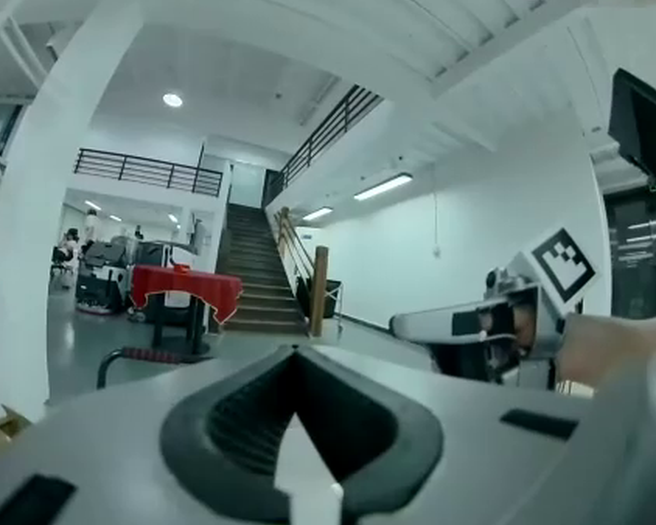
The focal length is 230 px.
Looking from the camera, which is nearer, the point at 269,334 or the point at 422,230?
the point at 269,334

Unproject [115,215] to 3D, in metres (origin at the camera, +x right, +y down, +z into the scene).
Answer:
(-6.529, -1.316, 5.417)

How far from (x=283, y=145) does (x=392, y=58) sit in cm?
571.4

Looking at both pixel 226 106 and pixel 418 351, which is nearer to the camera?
pixel 418 351

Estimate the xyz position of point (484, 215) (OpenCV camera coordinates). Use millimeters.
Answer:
(1841, -507, 2507)

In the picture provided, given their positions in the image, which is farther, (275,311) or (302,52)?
(275,311)

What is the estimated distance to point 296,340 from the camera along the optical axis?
288.5 cm

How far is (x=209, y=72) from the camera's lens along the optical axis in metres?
4.038

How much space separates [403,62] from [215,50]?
457.4 centimetres

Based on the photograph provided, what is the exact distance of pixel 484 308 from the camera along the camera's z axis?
0.618 feet

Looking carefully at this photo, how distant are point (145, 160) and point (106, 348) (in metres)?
6.020

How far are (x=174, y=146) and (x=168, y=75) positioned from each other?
7.250 ft

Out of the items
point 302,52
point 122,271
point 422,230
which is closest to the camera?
point 302,52

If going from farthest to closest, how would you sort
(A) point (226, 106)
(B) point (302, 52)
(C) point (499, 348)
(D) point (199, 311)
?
1. (A) point (226, 106)
2. (D) point (199, 311)
3. (B) point (302, 52)
4. (C) point (499, 348)

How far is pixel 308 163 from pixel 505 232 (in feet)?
11.989

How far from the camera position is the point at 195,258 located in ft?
9.710

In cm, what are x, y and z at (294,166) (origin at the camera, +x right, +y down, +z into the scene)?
(-79.3, -235.7, 541.1)

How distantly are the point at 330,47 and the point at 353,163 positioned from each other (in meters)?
1.842

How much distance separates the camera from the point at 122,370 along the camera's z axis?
4.248 feet

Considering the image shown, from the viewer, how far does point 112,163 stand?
454.5 cm

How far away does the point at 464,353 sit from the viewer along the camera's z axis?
20.4 centimetres

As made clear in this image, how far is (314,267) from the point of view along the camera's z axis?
334.6 centimetres

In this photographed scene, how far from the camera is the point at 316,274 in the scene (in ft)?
10.753
